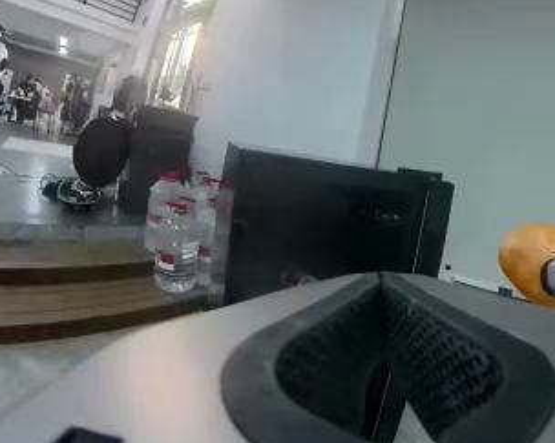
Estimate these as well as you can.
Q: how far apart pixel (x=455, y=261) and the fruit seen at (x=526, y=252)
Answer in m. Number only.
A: 1.59
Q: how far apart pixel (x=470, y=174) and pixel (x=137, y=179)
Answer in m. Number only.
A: 2.61
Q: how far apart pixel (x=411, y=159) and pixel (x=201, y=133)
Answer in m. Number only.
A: 2.33
